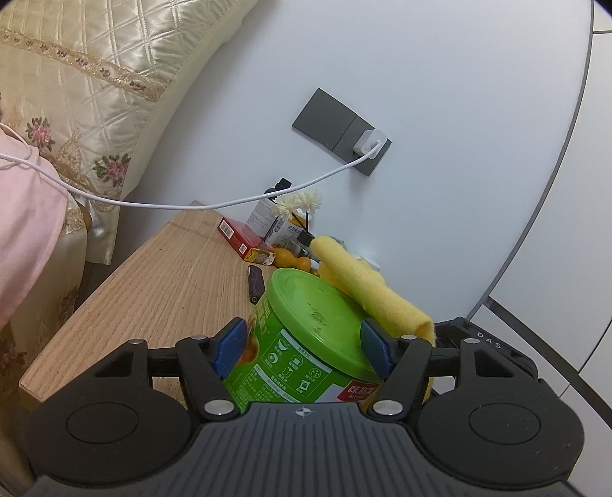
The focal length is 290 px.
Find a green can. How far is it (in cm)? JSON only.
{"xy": [302, 354], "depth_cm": 12.3}
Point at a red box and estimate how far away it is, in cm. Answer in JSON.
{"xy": [241, 237], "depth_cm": 35.7}
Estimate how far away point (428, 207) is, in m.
0.51
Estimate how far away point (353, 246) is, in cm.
51.9
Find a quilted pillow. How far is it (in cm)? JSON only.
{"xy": [94, 76], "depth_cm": 23.4}
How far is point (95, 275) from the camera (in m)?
0.40
